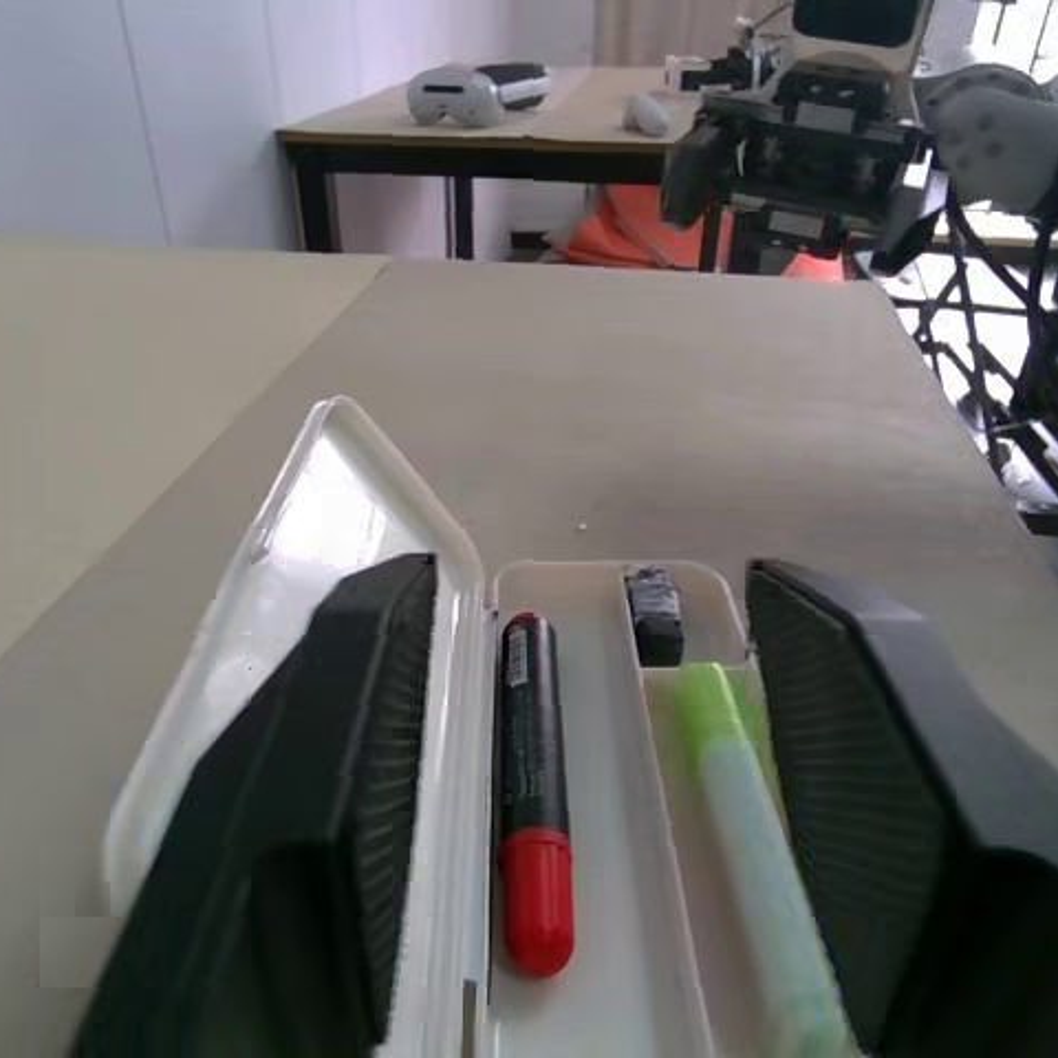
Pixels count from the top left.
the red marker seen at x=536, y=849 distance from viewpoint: 22 centimeters
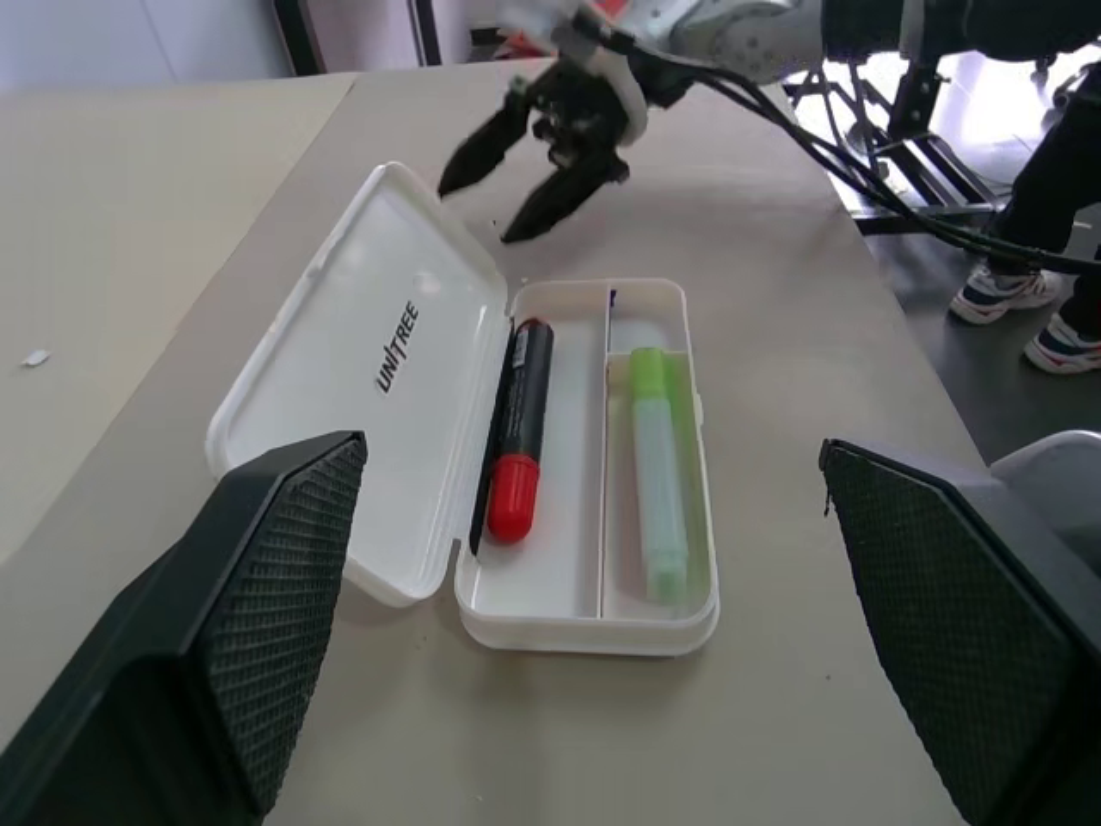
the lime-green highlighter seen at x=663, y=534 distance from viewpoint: 24 centimeters
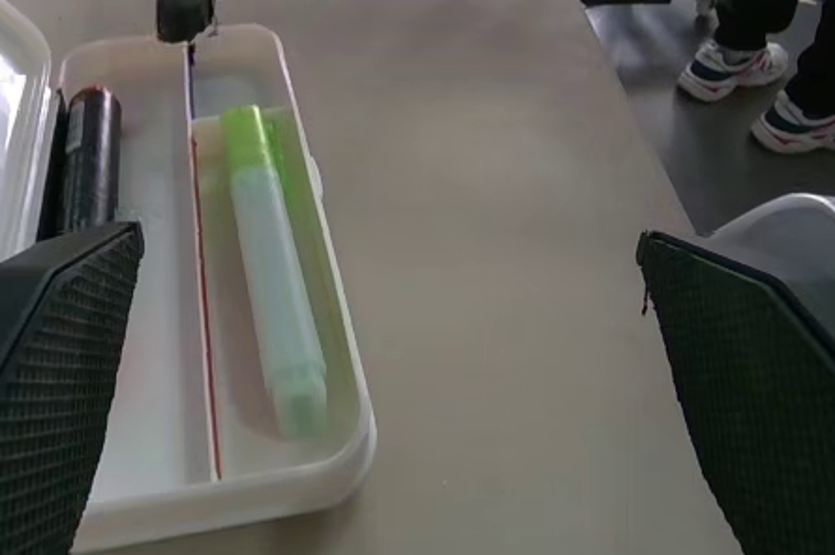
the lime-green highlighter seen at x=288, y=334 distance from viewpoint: 21 centimeters
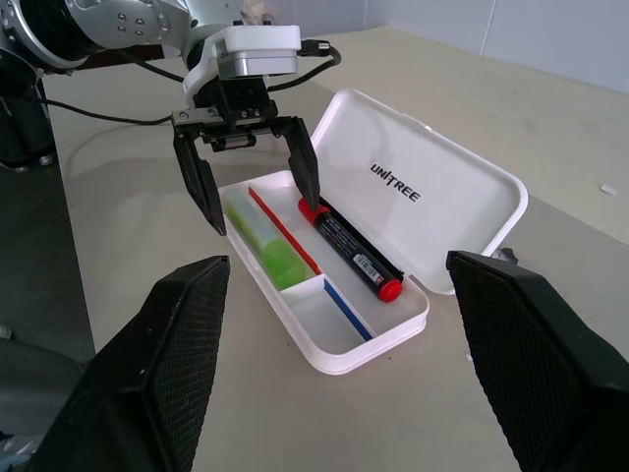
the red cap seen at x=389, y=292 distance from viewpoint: 27 centimeters
